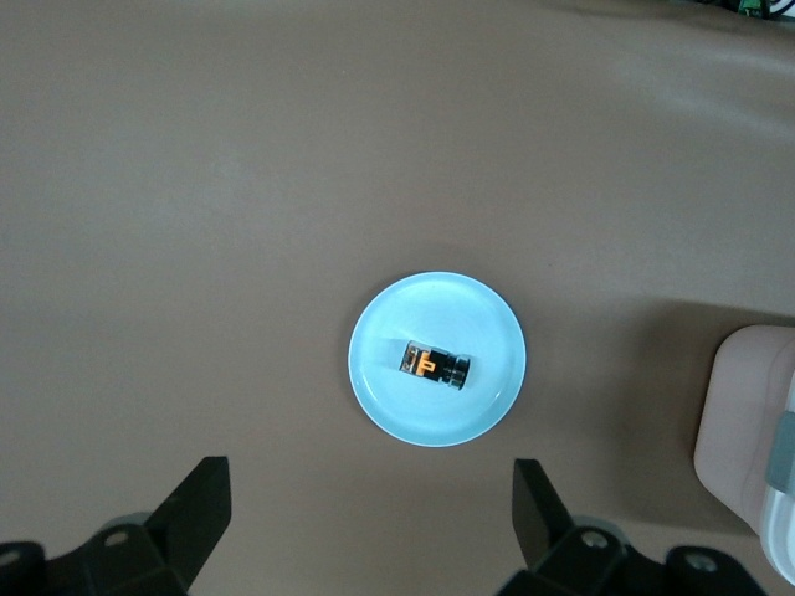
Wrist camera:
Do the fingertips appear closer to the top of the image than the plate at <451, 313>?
no

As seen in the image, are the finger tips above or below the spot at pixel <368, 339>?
below

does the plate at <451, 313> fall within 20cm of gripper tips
no

